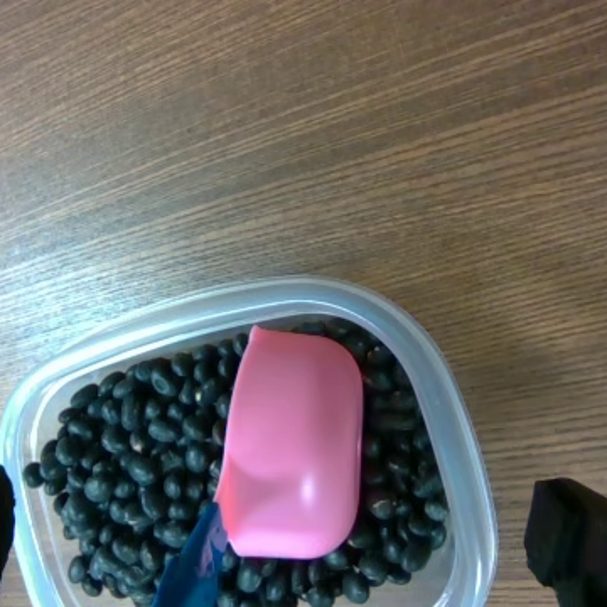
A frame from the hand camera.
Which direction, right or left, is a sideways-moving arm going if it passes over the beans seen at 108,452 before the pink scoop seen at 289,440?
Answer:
right
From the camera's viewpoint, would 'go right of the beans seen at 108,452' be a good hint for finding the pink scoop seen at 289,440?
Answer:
yes
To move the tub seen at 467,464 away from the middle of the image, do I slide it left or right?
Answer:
right
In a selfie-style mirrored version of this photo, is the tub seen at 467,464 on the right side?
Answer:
no
